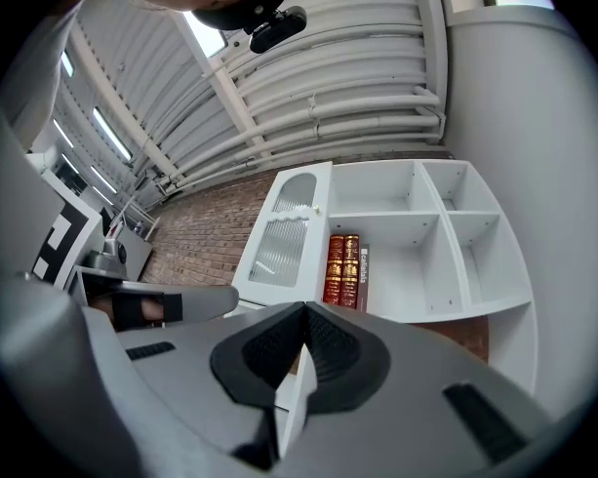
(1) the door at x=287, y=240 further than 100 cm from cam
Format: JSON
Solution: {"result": false}
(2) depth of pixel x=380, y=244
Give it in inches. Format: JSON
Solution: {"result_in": 23}
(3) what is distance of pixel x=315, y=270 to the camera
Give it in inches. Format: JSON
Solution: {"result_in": 16}
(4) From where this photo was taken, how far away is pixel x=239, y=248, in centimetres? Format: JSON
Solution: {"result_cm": 103}
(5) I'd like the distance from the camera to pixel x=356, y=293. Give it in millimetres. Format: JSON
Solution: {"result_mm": 417}
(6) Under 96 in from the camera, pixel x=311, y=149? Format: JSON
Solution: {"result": true}
